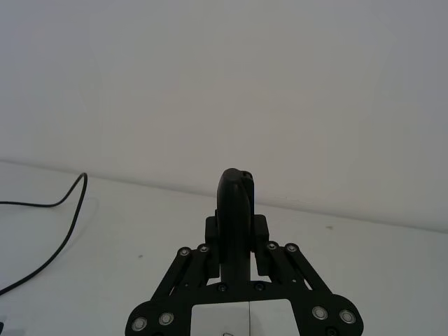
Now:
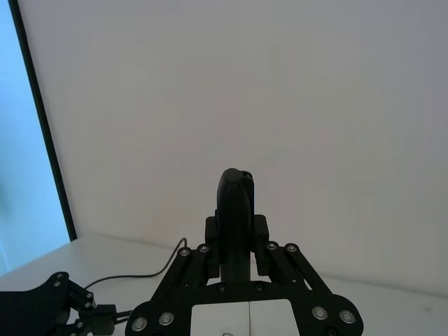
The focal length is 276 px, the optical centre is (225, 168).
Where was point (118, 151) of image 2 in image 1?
out of view
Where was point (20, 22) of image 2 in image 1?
out of view
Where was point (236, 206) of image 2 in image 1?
moved
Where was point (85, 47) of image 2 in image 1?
out of view
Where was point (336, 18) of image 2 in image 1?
out of view
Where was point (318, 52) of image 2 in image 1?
out of view
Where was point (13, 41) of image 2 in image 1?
out of view
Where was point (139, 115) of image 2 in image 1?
out of view
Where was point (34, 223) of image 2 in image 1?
out of view
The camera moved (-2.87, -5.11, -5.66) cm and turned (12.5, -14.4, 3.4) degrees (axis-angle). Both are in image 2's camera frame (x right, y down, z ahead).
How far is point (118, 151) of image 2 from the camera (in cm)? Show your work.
Same point in image 1: out of view, so can't triangulate
Depth by eye ≈ 74.3 cm
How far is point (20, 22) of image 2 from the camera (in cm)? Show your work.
Same point in image 1: out of view, so can't triangulate
Depth by eye ≈ 80.1 cm
